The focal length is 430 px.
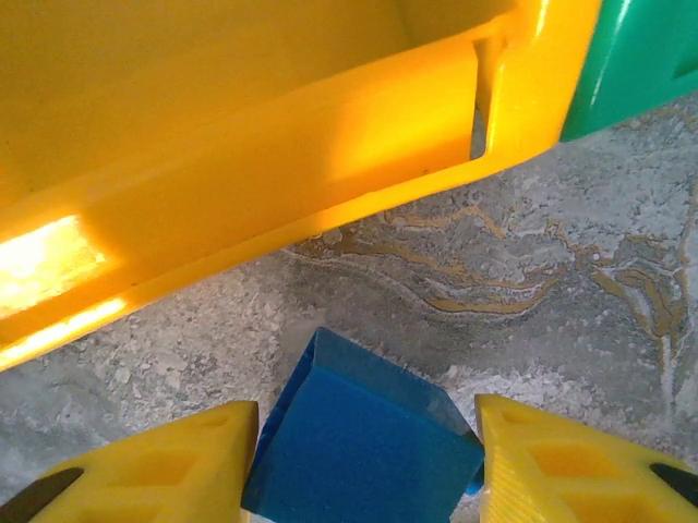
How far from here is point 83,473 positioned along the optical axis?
6.2 centimetres

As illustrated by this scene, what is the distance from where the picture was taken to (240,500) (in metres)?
0.080

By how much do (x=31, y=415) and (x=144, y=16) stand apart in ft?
0.338

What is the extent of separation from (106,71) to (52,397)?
0.082 m

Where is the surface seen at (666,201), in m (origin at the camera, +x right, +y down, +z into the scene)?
(0.082, -0.016, 0.111)

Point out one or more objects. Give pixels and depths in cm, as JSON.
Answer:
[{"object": "green bin", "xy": [644, 53], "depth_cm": 6.4}, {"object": "yellow-orange bin", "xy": [274, 143], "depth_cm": 6.1}, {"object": "blue brick", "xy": [360, 437], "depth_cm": 8.0}]

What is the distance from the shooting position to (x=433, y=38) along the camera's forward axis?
0.088 meters

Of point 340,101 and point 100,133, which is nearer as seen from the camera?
point 340,101

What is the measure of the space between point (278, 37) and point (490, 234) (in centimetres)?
7.0

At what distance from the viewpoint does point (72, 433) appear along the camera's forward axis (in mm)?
111

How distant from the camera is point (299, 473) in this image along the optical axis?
8.1cm

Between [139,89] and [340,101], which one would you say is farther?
[139,89]

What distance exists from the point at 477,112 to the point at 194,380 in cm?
9.2

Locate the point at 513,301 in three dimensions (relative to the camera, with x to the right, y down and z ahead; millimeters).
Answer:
(42, 10, 112)

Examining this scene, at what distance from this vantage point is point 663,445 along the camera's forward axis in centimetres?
11.8

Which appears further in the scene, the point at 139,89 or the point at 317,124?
the point at 139,89

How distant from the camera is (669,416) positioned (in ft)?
0.386

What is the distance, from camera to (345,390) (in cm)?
8.0
